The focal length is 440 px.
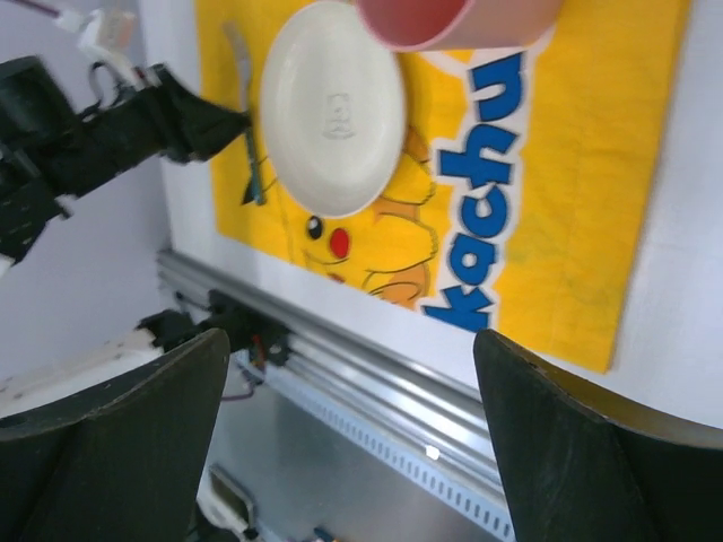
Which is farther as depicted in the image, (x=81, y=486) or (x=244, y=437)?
(x=244, y=437)

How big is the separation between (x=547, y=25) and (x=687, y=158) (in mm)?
125

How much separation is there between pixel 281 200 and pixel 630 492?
20.22 inches

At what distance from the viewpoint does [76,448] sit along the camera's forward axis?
0.068m

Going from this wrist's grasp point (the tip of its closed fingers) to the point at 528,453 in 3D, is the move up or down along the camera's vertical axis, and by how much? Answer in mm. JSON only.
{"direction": "down", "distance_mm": 22}

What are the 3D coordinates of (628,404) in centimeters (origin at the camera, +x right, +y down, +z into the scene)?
(5.3, 2.6, 8.7)

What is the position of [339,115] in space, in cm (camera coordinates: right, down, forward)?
(-2.2, -15.9, 44.1)

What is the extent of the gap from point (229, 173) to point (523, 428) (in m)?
0.573

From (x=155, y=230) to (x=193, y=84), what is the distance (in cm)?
33.8

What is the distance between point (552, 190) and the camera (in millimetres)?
323

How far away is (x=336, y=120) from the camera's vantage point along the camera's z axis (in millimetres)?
446

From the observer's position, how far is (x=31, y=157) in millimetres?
377

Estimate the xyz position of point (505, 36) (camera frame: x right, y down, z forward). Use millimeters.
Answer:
(89, -147, 270)

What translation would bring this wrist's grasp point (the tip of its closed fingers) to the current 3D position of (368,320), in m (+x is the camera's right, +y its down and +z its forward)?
(0.012, 0.031, 0.349)

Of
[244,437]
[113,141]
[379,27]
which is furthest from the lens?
[244,437]

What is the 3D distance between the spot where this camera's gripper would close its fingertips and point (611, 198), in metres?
0.240

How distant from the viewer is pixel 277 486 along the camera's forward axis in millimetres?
760

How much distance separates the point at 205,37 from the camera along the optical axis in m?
0.566

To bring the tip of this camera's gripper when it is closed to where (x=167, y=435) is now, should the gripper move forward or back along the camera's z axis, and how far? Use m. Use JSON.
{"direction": "back", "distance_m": 0.048}

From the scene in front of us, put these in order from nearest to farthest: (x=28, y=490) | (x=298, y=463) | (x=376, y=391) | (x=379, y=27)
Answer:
(x=28, y=490)
(x=379, y=27)
(x=376, y=391)
(x=298, y=463)

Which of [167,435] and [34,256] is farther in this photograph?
[34,256]

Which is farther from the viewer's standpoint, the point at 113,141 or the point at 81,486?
the point at 113,141

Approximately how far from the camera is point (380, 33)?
0.802ft

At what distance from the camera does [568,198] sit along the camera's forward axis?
317mm

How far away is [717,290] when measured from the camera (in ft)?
0.896

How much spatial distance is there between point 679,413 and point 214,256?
0.623m

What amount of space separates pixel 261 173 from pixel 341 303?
19.5 centimetres
